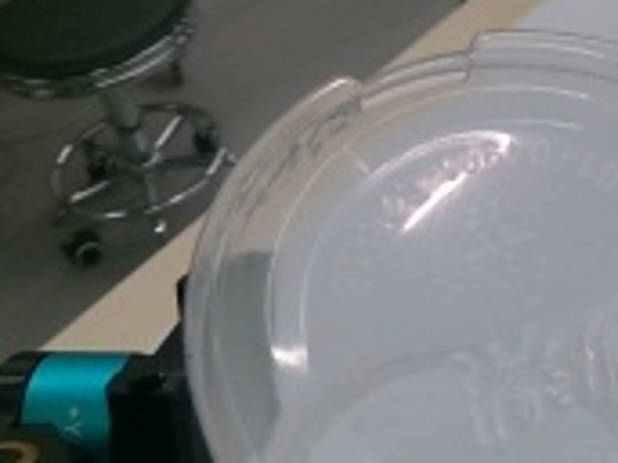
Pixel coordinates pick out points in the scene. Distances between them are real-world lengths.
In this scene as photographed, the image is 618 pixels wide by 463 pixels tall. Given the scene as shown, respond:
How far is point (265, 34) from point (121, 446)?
1.958m

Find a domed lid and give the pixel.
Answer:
(518, 341)

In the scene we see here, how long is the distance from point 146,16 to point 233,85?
0.633 m

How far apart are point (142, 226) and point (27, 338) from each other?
11.65 inches

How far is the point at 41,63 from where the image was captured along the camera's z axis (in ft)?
3.773

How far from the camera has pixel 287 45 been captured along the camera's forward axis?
1.925 meters

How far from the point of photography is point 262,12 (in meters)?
2.060

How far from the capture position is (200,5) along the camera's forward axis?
212.7cm

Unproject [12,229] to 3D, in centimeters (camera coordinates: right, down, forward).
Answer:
(-56.8, 0.1, 162.3)

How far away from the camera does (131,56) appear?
3.813 ft

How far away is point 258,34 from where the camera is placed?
198.3 cm

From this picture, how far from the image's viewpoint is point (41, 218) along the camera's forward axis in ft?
5.359

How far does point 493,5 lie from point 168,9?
0.644 metres

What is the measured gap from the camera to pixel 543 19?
2.106 feet

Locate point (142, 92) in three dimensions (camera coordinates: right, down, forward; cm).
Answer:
(-36.3, -30.7, 186.3)
